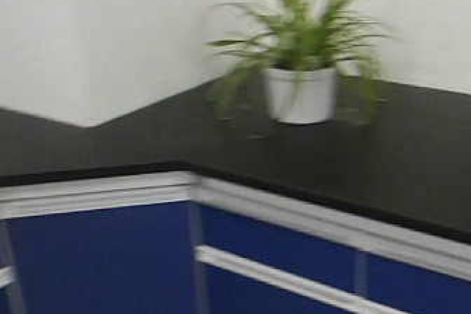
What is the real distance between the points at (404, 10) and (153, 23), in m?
0.65
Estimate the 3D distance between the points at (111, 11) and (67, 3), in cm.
9.1
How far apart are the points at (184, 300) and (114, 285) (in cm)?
15.8
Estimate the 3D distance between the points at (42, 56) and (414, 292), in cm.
102.3
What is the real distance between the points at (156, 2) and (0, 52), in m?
0.40
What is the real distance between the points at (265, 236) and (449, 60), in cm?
73.8
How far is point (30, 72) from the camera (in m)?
1.64
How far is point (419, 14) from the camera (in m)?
1.80
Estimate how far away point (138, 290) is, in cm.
152.8
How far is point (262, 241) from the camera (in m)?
1.43
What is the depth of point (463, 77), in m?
1.80
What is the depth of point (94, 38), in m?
1.49
